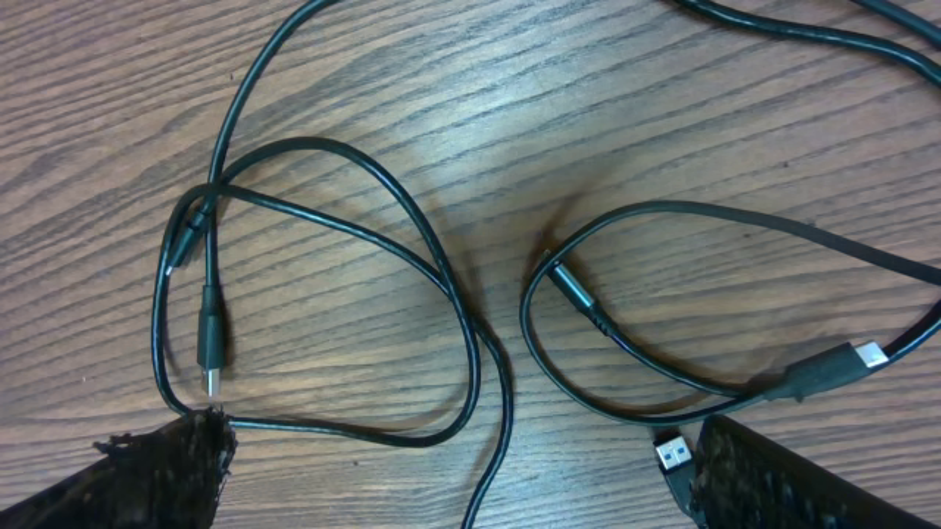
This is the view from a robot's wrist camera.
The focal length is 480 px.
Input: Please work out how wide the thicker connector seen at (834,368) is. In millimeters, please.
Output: around 13 mm
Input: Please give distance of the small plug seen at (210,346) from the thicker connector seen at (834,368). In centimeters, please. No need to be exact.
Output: around 25 cm
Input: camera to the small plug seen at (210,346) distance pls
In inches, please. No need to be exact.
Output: around 8 in
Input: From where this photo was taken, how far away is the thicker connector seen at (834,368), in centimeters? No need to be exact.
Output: around 17 cm
